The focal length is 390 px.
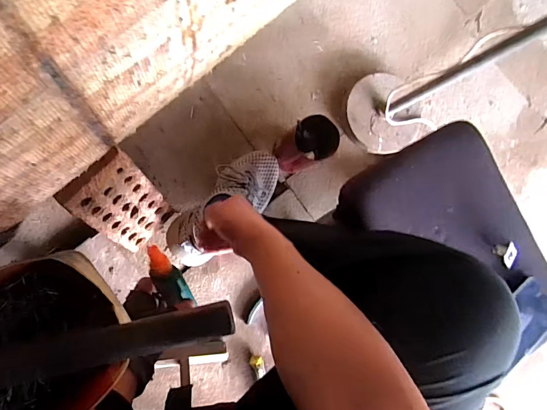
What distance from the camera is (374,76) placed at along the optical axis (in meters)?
0.834

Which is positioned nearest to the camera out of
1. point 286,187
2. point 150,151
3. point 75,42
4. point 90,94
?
point 75,42

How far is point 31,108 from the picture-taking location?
9.02 inches

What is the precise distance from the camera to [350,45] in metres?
0.863

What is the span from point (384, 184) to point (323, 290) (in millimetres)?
233

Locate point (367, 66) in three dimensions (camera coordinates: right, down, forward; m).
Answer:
(0.201, -0.302, 0.868)

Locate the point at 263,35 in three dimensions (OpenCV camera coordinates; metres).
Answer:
(-0.021, -0.349, 0.797)

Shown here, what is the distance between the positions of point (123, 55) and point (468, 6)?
37.57 inches

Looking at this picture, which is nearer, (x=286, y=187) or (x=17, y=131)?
(x=17, y=131)

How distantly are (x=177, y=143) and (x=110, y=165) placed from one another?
0.870 ft

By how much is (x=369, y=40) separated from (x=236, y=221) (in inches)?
23.93

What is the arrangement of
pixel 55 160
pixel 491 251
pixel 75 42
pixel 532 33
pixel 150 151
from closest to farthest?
pixel 75 42 < pixel 55 160 < pixel 532 33 < pixel 491 251 < pixel 150 151

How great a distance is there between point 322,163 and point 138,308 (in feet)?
1.580

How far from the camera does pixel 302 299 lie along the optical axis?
1.257 ft

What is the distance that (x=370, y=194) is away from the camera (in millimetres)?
550

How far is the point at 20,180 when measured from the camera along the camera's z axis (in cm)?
27.5

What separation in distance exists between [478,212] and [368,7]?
543 mm

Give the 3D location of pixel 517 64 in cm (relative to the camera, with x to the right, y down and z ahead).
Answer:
(56.9, -33.1, 97.8)

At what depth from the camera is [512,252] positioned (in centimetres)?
58.2

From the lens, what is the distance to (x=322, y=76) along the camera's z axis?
84.9 cm

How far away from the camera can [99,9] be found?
0.219m

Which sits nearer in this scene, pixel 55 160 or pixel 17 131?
pixel 17 131

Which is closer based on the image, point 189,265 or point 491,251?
point 491,251
